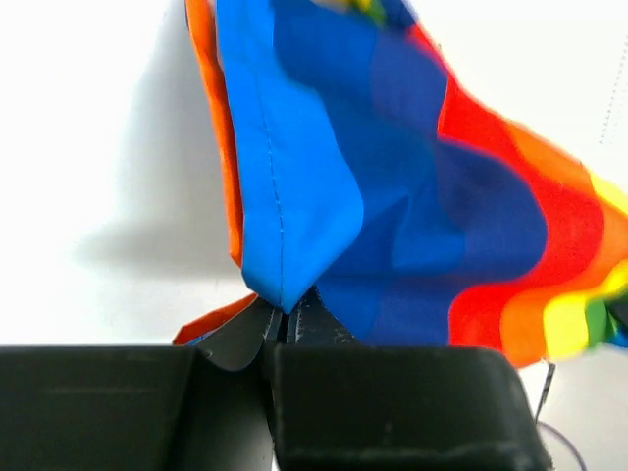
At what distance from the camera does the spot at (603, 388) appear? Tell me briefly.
Looks like 75.9 cm.
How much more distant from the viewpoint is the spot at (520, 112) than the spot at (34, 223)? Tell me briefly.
The spot at (520, 112) is farther by 26.1 cm.
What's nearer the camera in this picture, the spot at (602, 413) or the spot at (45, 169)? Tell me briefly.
I'd say the spot at (45, 169).
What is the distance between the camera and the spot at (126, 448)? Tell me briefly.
It's roughly 2.9 cm from the lens.
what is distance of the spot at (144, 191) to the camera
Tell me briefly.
That's 33.2 cm.
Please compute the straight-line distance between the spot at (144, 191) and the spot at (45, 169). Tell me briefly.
Best guess: 7.3 cm.
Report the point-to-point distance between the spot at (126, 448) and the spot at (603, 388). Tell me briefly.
I get 98.9 cm.
